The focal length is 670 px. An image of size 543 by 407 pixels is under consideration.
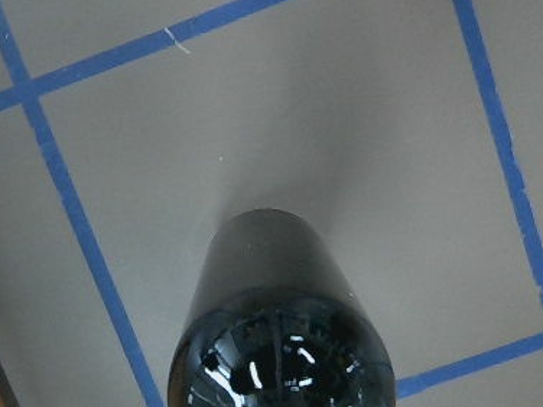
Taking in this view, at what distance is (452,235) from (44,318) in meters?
0.24

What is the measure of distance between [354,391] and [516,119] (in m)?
0.25

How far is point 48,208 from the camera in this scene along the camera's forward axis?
1.248 ft

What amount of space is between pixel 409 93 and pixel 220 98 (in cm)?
10.5

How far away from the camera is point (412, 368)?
15.74 inches

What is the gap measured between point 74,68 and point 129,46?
0.107 ft

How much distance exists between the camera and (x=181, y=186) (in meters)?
0.38

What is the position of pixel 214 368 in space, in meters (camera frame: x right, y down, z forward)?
(-0.016, 0.048, 0.191)

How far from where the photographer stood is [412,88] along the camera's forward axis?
38.4cm

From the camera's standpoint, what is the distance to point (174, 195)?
0.38 metres

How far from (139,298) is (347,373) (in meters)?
0.22

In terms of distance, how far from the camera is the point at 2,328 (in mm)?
385

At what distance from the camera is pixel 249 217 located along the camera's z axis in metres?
0.37

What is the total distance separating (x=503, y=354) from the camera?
40.1 cm

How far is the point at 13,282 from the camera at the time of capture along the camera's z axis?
15.09 inches

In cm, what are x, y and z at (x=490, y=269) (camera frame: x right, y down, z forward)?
(12.8, 3.9, 39.6)

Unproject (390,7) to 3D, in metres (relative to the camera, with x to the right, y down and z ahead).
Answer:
(0.065, -0.106, 0.379)

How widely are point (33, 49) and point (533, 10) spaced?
10.82 inches
